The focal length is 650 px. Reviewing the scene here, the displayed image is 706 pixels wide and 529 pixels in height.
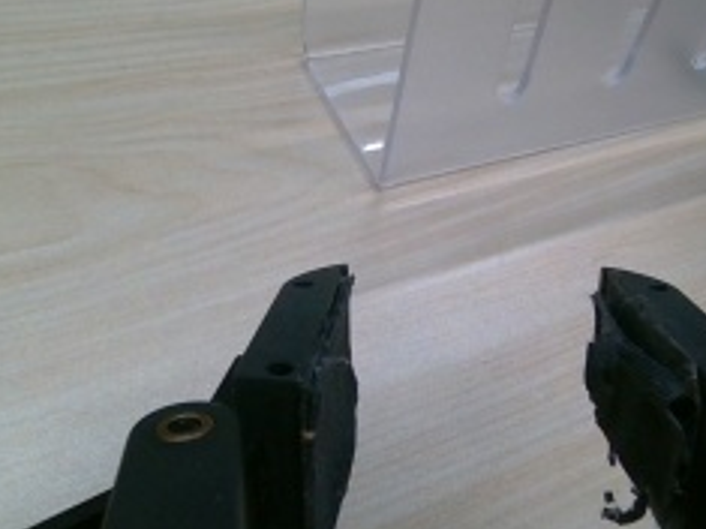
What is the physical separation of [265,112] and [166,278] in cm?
7.0

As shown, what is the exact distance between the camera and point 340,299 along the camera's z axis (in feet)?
0.319

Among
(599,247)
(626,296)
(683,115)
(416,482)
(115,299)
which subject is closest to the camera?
(626,296)

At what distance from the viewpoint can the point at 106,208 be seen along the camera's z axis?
0.604ft

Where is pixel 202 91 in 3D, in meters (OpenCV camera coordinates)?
(-0.047, -0.055, 0.217)

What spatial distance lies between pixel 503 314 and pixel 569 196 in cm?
5.5

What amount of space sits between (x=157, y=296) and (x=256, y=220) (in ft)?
0.114

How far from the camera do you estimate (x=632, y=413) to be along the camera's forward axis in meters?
0.087

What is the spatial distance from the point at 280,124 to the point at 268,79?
2.2 cm

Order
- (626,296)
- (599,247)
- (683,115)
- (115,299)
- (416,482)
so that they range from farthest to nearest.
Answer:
(683,115)
(599,247)
(115,299)
(416,482)
(626,296)

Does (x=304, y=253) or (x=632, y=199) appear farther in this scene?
(x=632, y=199)

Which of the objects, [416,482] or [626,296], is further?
[416,482]

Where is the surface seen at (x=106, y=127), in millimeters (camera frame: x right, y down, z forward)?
(-72, -40, 202)

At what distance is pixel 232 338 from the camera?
164 millimetres

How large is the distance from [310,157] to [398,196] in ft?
0.097

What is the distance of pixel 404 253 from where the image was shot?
18.5 centimetres

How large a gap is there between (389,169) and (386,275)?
1.24 inches

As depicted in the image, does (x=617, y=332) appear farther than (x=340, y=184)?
No

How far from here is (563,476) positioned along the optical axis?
0.150 meters

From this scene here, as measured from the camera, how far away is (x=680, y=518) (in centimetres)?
7.6

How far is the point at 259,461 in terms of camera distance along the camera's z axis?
3.03 inches

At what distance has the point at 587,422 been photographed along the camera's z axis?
0.159 metres

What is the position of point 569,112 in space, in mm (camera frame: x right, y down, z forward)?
(68, -48, 200)
